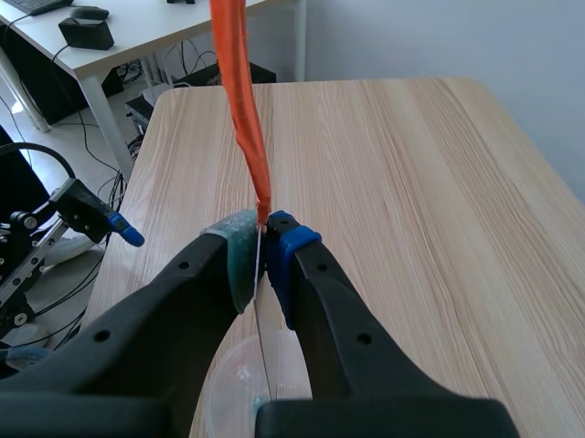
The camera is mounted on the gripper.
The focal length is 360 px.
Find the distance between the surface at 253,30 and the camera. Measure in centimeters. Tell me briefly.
Its depth is about 129.7 centimetres.
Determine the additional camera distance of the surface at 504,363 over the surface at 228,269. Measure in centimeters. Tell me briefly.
The surface at 504,363 sits 22.6 centimetres further back.
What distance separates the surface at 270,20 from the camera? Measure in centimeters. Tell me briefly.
Somewhere near 121.0 centimetres.
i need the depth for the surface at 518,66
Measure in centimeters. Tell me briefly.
It's about 78.3 centimetres away.
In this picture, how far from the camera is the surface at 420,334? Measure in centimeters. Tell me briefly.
The camera is 34.8 centimetres from the surface at 420,334.
